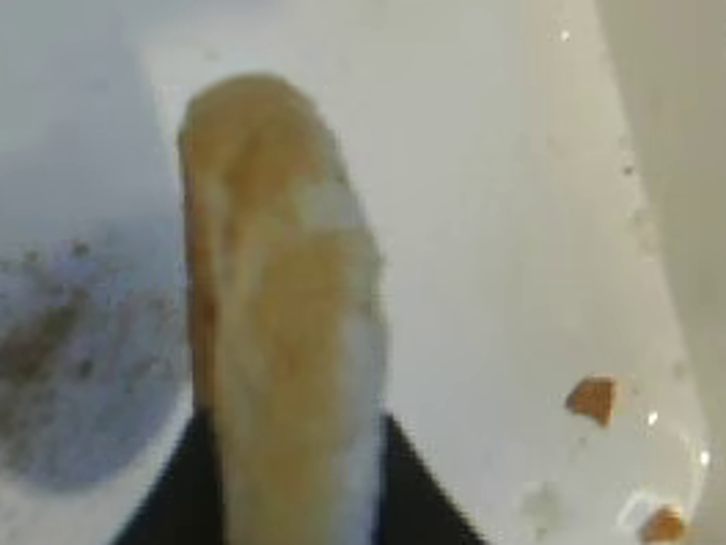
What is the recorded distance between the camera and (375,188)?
0.222 m

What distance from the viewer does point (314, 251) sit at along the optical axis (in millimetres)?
93

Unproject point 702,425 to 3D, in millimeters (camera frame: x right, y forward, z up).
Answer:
(66, 272, -30)

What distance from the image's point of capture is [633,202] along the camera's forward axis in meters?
0.252

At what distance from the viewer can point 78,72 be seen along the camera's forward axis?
192 mm

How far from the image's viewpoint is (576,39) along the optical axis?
0.238 m

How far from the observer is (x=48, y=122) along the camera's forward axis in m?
0.192

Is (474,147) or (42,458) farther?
(474,147)

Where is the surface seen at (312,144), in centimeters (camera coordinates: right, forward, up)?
(-0.4, 10.2, 1.0)

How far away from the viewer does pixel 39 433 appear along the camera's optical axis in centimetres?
20.0

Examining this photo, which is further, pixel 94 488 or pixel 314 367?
pixel 94 488

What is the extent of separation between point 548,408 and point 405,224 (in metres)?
0.048

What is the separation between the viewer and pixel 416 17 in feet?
0.723

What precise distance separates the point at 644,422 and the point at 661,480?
0.013 m

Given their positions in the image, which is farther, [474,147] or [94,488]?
[474,147]

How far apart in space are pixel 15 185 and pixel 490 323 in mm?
90

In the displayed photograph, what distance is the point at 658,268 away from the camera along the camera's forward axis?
258mm

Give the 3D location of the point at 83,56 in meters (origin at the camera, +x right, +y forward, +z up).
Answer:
(-0.041, 0.192, 0.031)

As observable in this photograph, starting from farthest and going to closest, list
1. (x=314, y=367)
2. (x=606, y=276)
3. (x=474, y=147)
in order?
(x=606, y=276) > (x=474, y=147) > (x=314, y=367)

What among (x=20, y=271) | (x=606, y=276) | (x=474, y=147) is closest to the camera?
(x=20, y=271)
